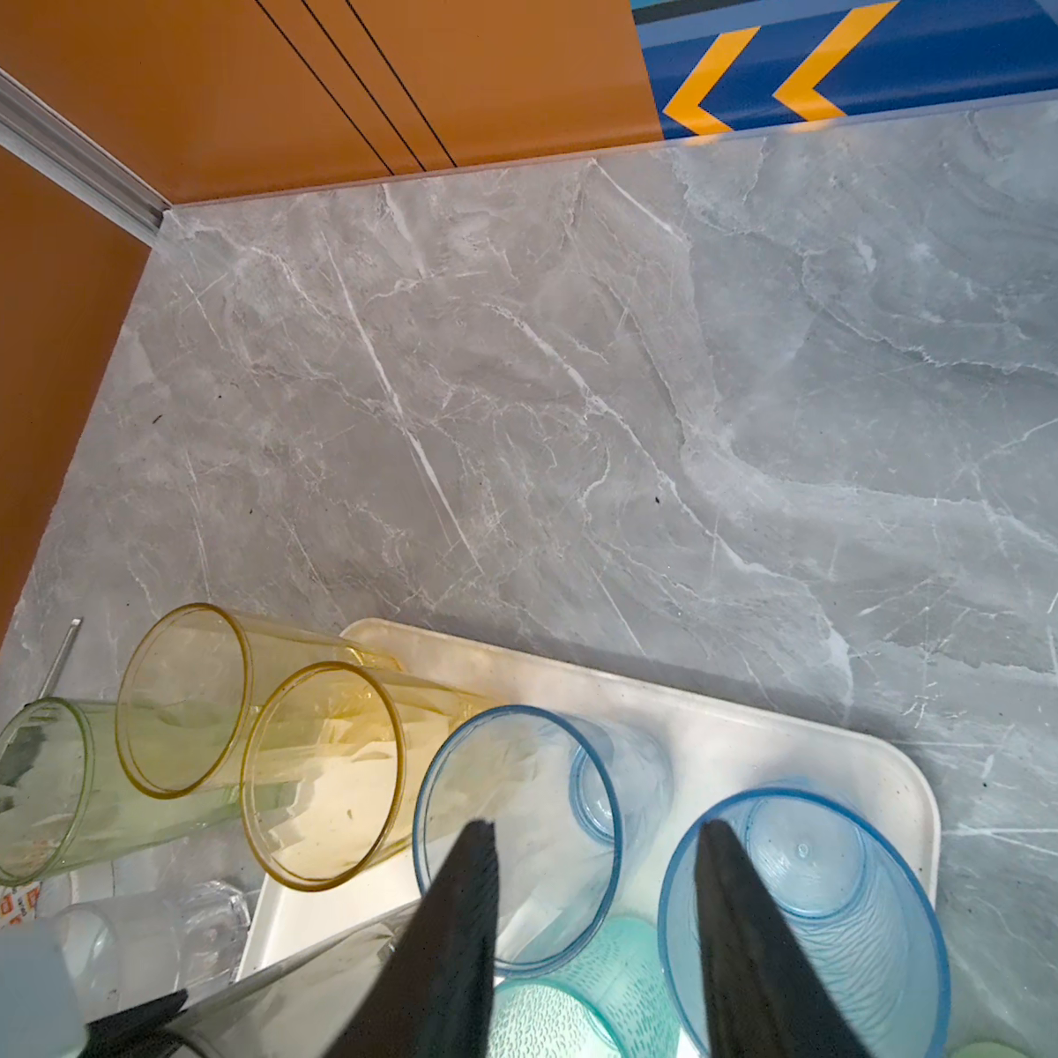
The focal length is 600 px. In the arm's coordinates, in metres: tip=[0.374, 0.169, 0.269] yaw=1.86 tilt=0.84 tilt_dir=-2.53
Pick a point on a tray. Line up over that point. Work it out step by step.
Tray: pixel (733, 747)
Going straight down, the gripper lands at: (755, 757)
Gap right in the image ≈ -0.011 m
Gap up in the image ≈ 0.004 m
Image right, in the arm's axes = (cos(yaw), sin(yaw)) = (cos(1.86), sin(1.86)) = (-0.285, 0.958)
Image up, in the arm's axes = (-sin(yaw), cos(yaw)) = (-0.958, -0.285)
Move = gap right · image right + gap up · image up = -0.011 · (-0.285, 0.958) + 0.004 · (-0.958, -0.285) = (-0.001, -0.012) m
Goal = tip + move = (0.374, 0.169) + (-0.001, -0.012) = (0.373, 0.157) m
Length of the move = √((-0.001)² + (-0.012)²) = 0.012 m
Lined up already (within 0.02 m)? 0.012 < 0.02, so yes
